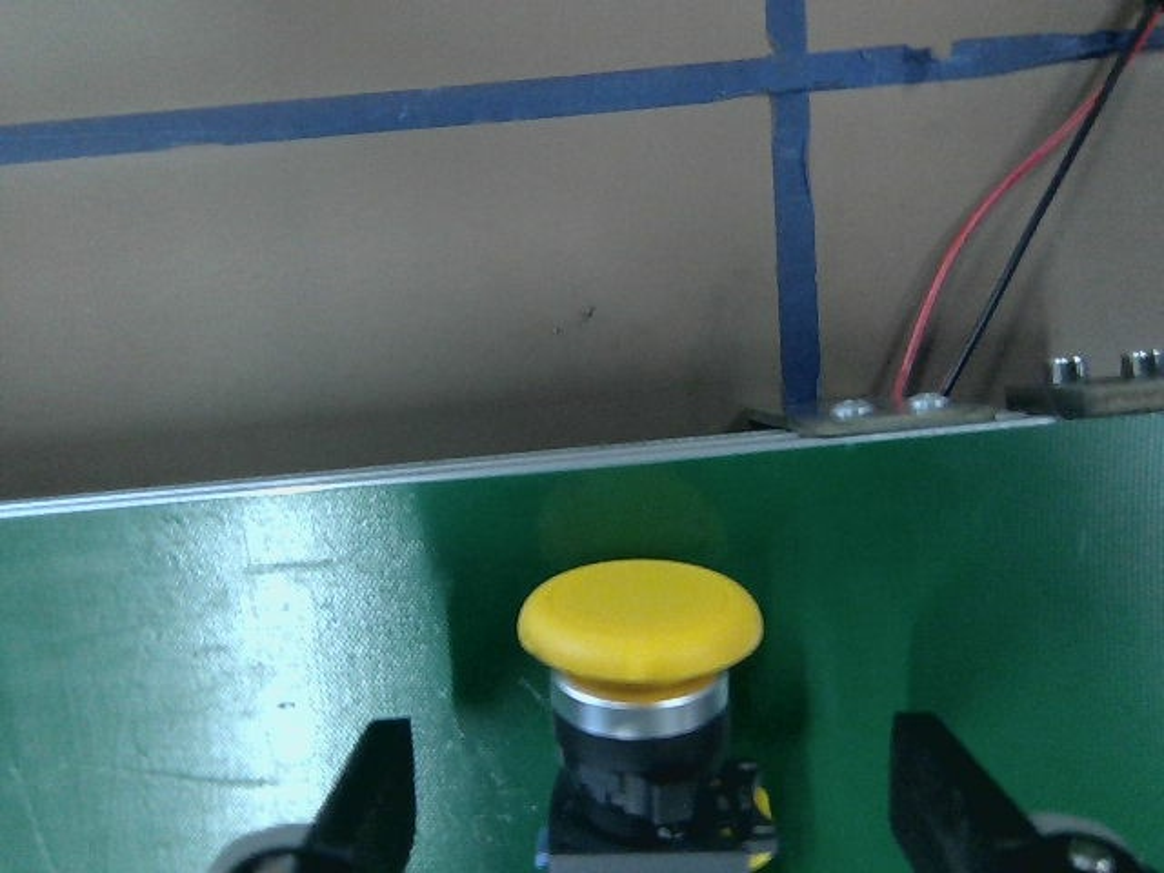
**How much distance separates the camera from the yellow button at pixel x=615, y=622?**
5.6 inches

